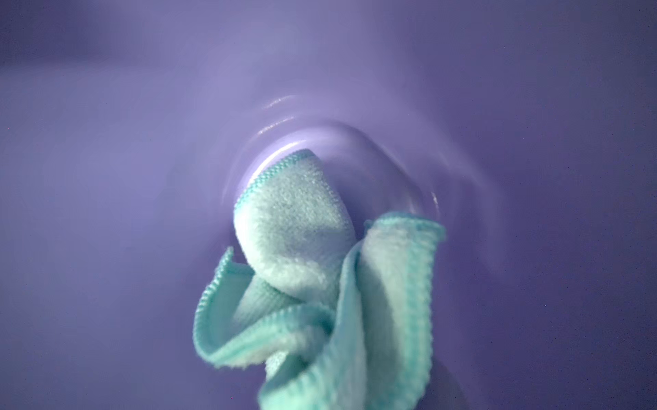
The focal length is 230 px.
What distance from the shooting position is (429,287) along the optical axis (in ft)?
0.219
